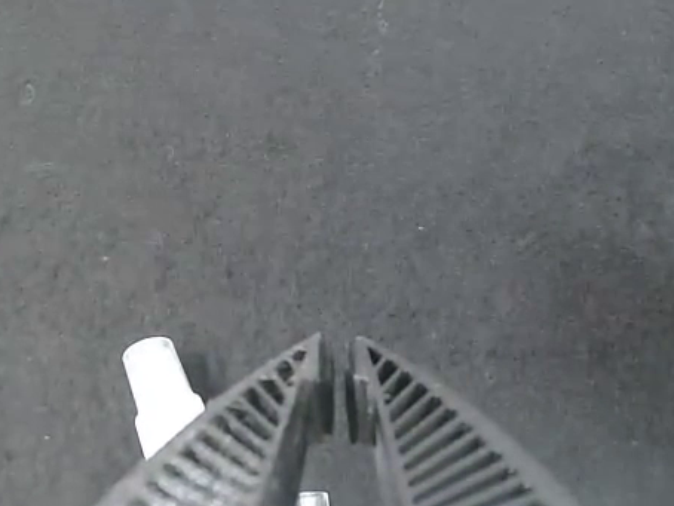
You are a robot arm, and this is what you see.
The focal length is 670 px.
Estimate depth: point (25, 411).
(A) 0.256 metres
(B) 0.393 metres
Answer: (A)
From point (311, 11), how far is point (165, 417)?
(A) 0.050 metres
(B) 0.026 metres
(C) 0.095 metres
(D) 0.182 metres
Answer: (D)
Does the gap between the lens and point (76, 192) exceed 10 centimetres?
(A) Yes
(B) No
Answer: (A)
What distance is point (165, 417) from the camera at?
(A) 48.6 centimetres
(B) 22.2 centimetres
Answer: (B)
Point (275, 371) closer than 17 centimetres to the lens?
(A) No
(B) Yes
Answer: (B)
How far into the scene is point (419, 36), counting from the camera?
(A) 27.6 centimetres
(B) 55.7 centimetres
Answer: (A)
